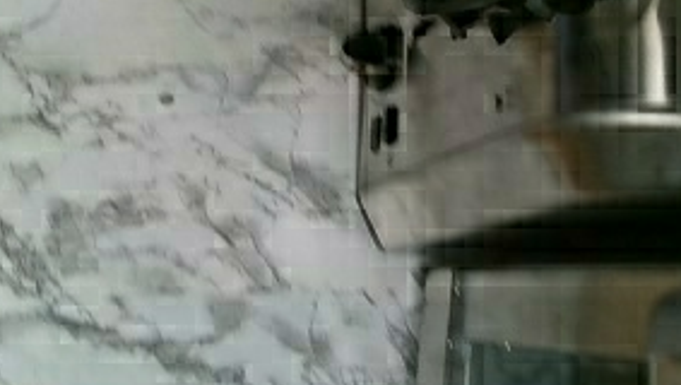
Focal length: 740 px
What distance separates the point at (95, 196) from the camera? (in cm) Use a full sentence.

The camera is separated from the point at (95, 196) by 31 cm.

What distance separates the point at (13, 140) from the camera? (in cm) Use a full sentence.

The camera is separated from the point at (13, 140) by 31 cm.

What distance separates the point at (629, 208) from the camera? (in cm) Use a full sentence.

The camera is separated from the point at (629, 208) by 20 cm.

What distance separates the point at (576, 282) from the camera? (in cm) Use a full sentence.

The camera is separated from the point at (576, 282) by 24 cm.

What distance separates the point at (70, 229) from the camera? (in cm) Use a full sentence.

The camera is separated from the point at (70, 229) by 31 cm.

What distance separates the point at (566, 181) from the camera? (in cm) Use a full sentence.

The camera is separated from the point at (566, 181) by 20 cm.

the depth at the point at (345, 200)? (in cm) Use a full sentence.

The distance from the camera to the point at (345, 200) is 35 cm.

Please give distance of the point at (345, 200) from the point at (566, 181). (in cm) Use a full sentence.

As the crow flies, the point at (345, 200) to the point at (566, 181) is 15 cm.

